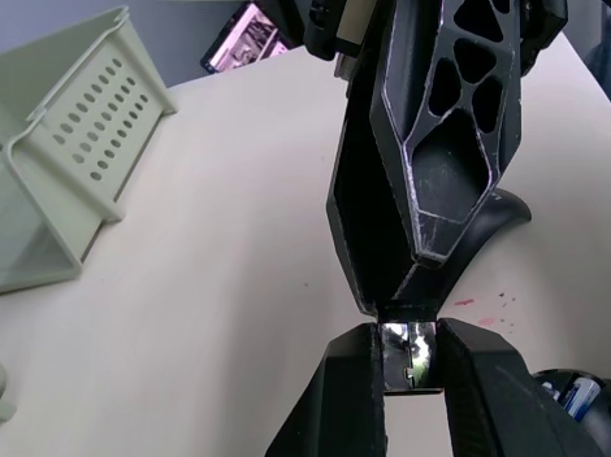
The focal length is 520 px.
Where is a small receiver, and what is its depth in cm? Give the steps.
Location: (411, 360)
Endpoints: (406, 324), (409, 392)
Apparent size = sqrt((409 - 406)^2 + (392 - 324)^2) = 68 px
Real size: about 1.3 cm
Distance from the camera = focal length * real size / apparent size = 520 * 1.3 / 68 = 9.9 cm
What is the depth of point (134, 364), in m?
0.354
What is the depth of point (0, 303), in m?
0.463
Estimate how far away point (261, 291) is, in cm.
36.2
